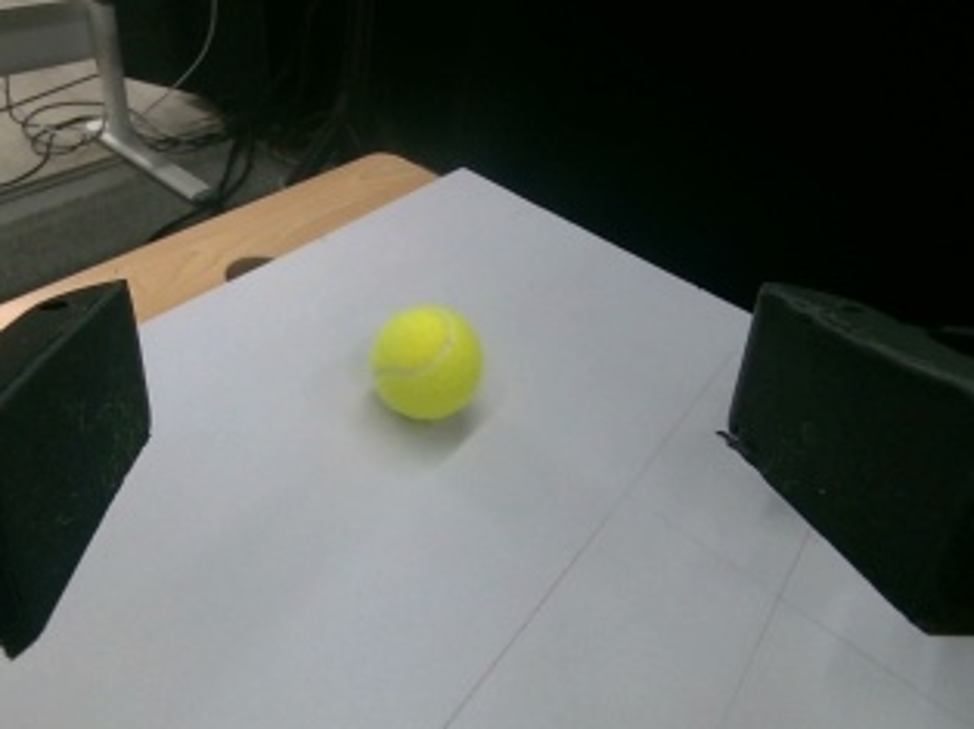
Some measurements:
Q1. How far is the tennis ball at (x=426, y=352) from me, looking through this camera? A rough figure will do.
A1. 370mm.

Q2. How broad is the tennis ball at (x=426, y=352)? A rough figure will do.
A2. 64mm.

